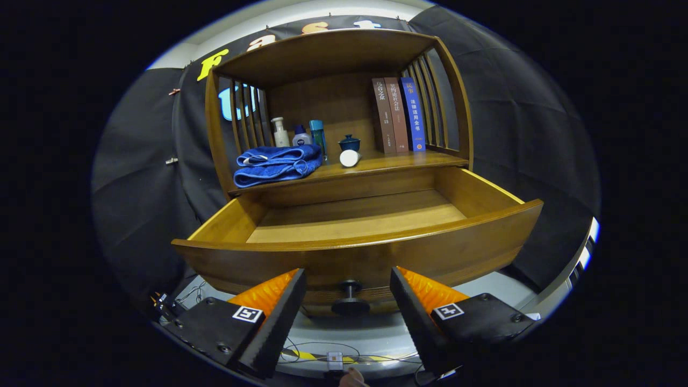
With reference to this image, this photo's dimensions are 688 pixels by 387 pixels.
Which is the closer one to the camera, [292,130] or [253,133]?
[253,133]

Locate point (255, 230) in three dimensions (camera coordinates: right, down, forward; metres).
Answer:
(-0.225, 0.083, 0.383)

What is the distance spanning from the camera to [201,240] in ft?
0.661

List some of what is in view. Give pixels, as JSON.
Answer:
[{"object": "round black knob", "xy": [349, 299]}]

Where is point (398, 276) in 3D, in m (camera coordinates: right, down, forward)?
(0.037, 0.065, 0.116)

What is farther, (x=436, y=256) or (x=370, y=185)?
(x=370, y=185)

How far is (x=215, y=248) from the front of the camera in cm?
13.5

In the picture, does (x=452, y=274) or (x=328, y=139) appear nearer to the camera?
(x=452, y=274)

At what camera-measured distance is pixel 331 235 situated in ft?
1.105

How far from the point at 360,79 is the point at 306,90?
8.13 inches

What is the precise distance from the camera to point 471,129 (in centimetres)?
26.6

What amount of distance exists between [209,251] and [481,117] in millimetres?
1135

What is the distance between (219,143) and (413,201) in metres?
0.486

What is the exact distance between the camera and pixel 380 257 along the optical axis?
13.1cm

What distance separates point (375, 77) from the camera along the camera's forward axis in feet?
1.632

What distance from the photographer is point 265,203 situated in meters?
0.451

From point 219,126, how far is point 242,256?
35.2cm

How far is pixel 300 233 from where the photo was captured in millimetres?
355
